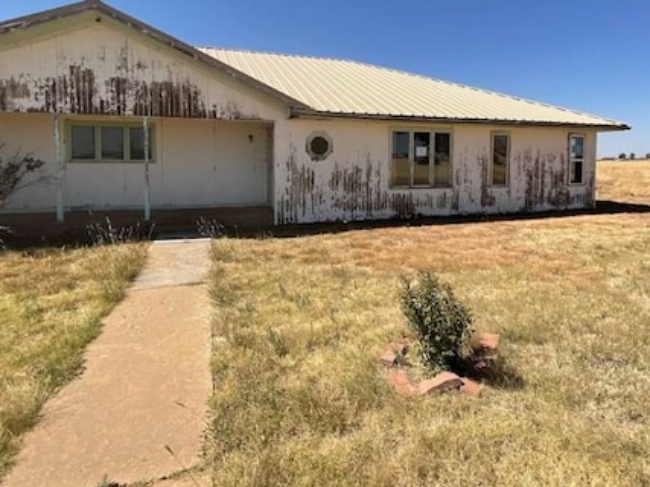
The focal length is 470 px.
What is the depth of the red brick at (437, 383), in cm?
348.6
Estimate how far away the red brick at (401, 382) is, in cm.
353.3
